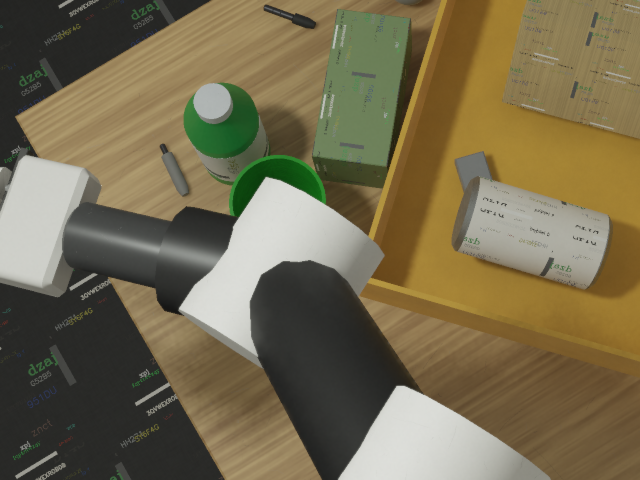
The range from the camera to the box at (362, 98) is four feet.
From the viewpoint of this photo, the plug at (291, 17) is four feet away.
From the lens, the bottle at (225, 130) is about four feet away.
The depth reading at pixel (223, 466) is four feet.
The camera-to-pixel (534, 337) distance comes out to four feet.
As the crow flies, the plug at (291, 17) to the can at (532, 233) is one foot.
